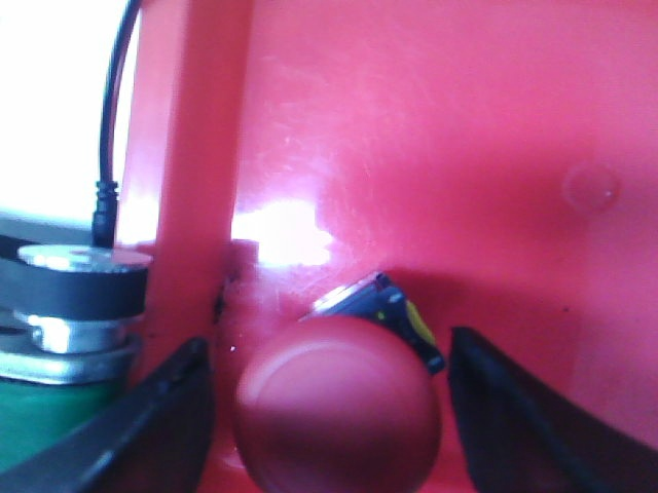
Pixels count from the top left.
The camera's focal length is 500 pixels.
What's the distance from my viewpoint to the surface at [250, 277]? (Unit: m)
0.171
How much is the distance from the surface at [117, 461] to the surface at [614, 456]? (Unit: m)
0.066
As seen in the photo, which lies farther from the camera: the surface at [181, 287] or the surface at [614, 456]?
surface at [181, 287]
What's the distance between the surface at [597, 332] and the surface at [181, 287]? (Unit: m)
0.129
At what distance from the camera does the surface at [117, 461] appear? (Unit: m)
0.069
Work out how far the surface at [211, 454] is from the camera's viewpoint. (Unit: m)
0.170
